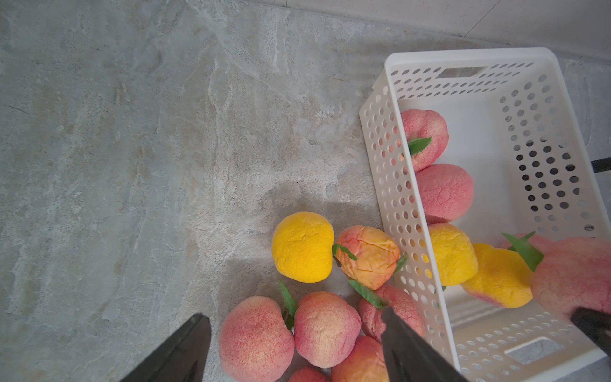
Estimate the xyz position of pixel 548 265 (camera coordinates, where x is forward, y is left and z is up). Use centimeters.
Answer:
(21.5, -25.3, -6.3)

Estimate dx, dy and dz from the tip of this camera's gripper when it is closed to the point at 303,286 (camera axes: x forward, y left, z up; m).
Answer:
(0.164, -0.006, -0.049)

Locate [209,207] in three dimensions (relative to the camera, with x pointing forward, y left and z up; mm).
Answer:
(251, 104, -11)

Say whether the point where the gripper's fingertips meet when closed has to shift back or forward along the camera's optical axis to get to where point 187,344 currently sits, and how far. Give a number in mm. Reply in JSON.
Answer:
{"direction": "back", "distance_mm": 19}

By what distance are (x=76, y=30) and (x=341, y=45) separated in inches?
13.07

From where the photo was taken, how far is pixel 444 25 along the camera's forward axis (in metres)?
0.362

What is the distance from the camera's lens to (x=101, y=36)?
25.5 cm

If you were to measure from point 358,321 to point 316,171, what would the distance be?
0.166 metres

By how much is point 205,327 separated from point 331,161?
23.5 cm

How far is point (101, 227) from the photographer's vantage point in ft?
0.747

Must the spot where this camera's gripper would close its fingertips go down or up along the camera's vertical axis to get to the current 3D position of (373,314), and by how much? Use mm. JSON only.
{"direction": "down", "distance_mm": 67}

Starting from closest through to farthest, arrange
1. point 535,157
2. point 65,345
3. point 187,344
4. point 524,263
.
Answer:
point 187,344 → point 65,345 → point 524,263 → point 535,157

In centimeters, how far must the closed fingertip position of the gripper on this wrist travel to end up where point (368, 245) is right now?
15.3

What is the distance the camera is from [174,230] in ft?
0.791

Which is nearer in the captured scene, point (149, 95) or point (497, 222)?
point (149, 95)

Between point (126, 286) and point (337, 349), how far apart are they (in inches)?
8.78

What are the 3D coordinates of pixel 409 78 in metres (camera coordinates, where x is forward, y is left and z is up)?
(0.251, -0.131, 0.132)

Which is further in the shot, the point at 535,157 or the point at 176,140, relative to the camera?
the point at 535,157

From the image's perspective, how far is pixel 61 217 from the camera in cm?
22.2

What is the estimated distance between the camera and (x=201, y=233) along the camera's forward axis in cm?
24.6

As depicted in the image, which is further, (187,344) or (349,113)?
(349,113)

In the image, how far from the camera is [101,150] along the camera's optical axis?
0.238 metres

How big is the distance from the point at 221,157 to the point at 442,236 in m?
0.265

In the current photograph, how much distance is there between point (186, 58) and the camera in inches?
10.66

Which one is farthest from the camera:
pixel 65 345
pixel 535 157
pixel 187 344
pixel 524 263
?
pixel 535 157

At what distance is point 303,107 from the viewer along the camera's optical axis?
11.45 inches

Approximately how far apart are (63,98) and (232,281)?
26.8 cm
